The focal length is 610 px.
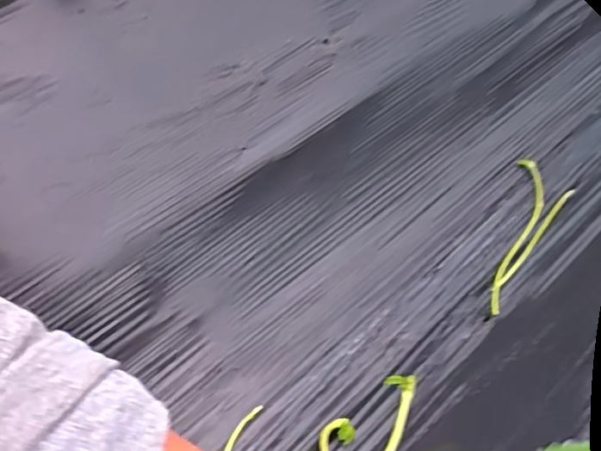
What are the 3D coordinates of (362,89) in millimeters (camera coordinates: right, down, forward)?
(60, -131, 579)

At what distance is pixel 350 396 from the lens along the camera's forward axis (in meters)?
0.499

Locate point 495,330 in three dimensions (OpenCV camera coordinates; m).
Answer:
(0.163, 0.088, 0.506)

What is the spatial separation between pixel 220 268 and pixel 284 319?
0.238 feet

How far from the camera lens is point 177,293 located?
1.627 feet

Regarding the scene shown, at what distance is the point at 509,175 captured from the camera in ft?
2.136

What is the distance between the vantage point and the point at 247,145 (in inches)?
20.37

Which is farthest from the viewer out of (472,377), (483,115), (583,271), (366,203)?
(483,115)

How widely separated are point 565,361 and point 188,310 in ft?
0.945

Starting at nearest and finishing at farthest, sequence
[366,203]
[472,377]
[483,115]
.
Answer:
[472,377], [366,203], [483,115]

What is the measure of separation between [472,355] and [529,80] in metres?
0.364

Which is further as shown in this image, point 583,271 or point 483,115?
point 483,115

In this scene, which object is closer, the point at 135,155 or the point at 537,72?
the point at 135,155

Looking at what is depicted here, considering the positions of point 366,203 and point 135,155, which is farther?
point 366,203

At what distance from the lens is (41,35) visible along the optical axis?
0.455 meters

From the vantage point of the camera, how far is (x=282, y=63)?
0.534 metres

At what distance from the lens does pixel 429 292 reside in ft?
1.833

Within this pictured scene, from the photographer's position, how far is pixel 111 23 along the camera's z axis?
1.562ft

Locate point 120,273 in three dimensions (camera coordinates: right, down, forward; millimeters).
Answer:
(-140, 37, 471)

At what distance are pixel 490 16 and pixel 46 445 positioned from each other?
65.4 centimetres

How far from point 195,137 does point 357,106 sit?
16.8 cm

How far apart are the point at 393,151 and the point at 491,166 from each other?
0.123 m

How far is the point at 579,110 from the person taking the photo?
2.341 ft
